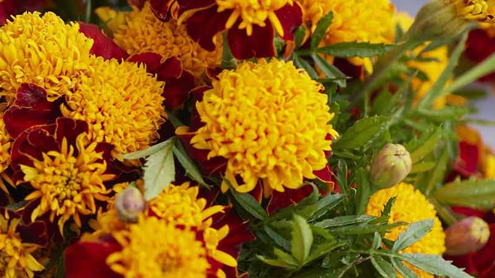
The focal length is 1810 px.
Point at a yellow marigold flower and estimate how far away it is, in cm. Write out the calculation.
Location: (265, 125)
Opposite edges: (202, 97), (327, 153)
Apparent size = sqrt((327 - 202)^2 + (153 - 97)^2) = 137 px
Actual size: about 3.5 cm
Depth = focal length * actual size / apparent size = 1810 * 3.5 / 137 = 46.2 cm
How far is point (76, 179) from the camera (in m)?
0.465
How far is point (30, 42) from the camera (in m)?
0.473
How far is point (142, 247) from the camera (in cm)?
44.3
